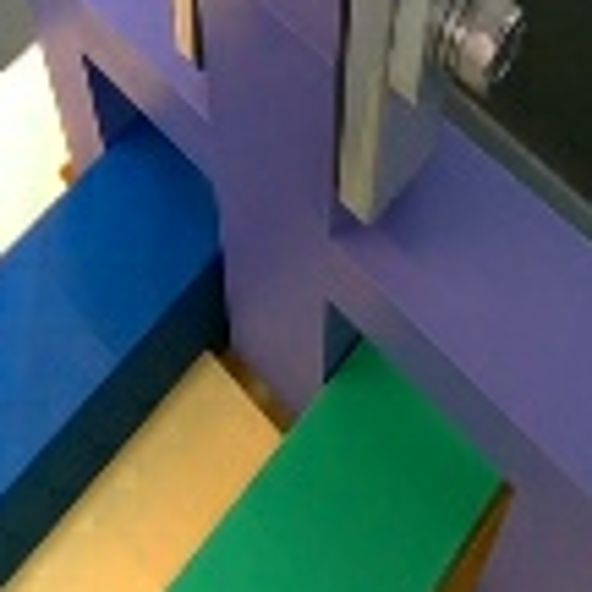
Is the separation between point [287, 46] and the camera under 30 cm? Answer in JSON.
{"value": true}
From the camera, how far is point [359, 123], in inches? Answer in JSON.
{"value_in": 5.2}
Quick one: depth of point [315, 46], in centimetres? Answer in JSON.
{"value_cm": 13.1}
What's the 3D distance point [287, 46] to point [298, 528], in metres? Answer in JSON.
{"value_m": 0.076}
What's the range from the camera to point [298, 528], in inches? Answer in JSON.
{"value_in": 6.8}
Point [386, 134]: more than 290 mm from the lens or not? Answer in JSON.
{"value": false}
